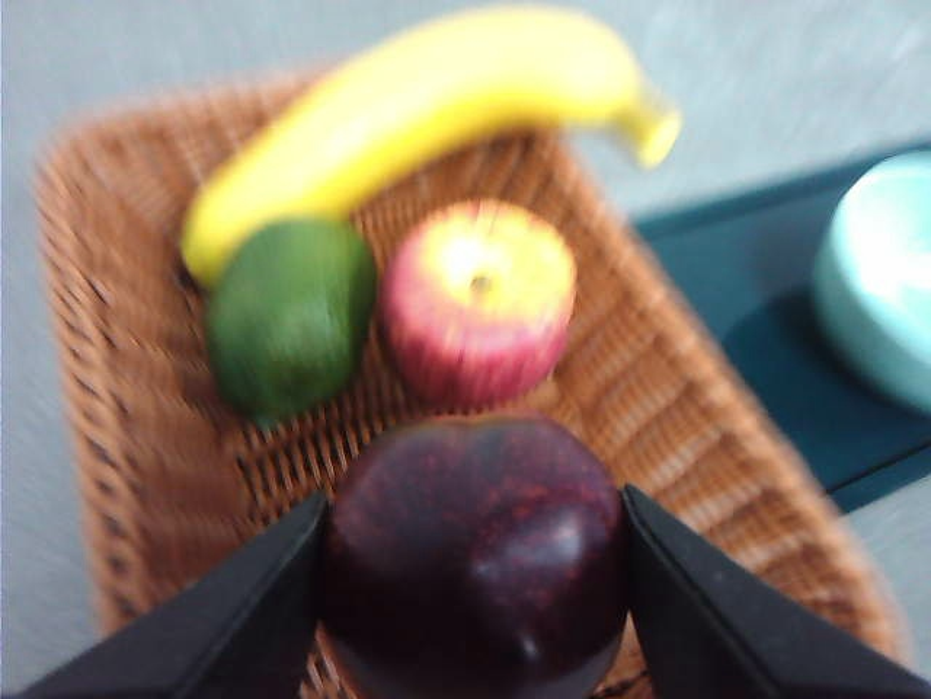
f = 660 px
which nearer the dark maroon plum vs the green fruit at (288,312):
the dark maroon plum
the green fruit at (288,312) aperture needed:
2.2 in
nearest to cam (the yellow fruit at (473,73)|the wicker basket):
the wicker basket
